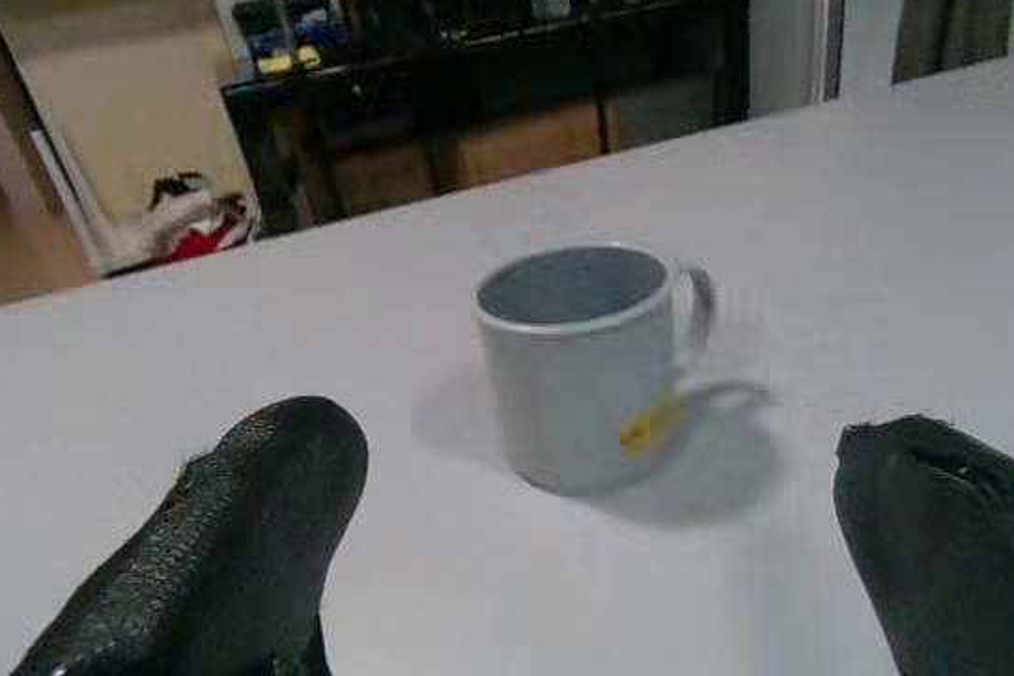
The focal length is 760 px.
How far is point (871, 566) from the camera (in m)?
0.09
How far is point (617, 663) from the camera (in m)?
0.23
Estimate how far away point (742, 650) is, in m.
0.23
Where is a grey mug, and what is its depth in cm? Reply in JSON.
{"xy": [576, 361], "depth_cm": 26.0}
